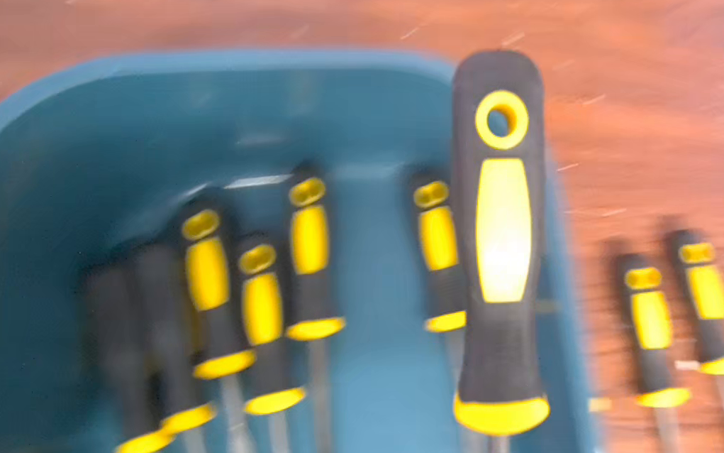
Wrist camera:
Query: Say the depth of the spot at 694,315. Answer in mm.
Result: 187 millimetres
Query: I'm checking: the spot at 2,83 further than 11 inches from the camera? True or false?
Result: False
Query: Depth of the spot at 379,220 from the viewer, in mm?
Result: 207 millimetres
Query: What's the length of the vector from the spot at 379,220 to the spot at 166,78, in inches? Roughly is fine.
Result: 4 inches
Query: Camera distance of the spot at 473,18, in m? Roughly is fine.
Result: 0.23 metres
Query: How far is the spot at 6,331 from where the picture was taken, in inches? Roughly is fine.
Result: 6 inches
